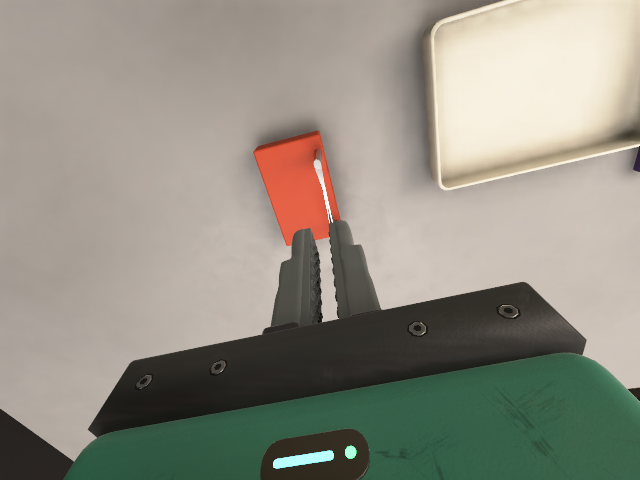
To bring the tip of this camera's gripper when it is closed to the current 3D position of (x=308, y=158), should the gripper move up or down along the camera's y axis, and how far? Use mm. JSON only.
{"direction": "up", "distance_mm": 72}

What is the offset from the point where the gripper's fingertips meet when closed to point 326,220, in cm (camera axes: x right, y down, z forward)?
(0.4, -1.9, 12.0)

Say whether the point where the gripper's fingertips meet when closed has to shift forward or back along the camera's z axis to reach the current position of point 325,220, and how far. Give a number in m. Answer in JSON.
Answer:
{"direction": "forward", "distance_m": 0.120}

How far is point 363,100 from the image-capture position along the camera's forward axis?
252 millimetres

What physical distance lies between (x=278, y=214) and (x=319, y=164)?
79mm

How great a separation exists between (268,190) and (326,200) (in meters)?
0.065

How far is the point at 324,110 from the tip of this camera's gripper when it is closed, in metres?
0.146

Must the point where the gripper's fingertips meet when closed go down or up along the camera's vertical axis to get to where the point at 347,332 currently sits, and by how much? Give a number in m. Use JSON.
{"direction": "down", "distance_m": 0.023}

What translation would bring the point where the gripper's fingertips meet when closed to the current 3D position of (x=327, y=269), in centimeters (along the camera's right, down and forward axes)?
(0.7, 3.5, 17.7)

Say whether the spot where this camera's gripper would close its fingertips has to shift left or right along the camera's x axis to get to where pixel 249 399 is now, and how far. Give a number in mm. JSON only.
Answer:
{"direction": "left", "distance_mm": 18}

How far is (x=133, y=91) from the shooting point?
249 mm

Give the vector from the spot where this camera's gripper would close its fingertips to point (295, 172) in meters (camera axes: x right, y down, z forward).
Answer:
(-0.024, -0.061, 0.096)

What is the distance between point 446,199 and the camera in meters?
0.297

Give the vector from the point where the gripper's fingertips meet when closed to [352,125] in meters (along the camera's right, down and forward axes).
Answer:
(0.027, -0.103, 0.097)

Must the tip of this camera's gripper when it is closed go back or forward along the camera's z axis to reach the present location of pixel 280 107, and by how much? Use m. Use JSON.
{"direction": "forward", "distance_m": 0.090}

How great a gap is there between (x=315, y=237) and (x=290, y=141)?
9.6 cm

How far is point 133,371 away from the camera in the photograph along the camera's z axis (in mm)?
80

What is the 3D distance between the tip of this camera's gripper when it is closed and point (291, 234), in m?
0.132

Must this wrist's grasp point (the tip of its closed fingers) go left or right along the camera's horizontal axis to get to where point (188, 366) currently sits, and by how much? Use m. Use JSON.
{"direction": "left", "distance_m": 0.037}

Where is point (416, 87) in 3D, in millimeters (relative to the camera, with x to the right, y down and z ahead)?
(82, -129, 247)
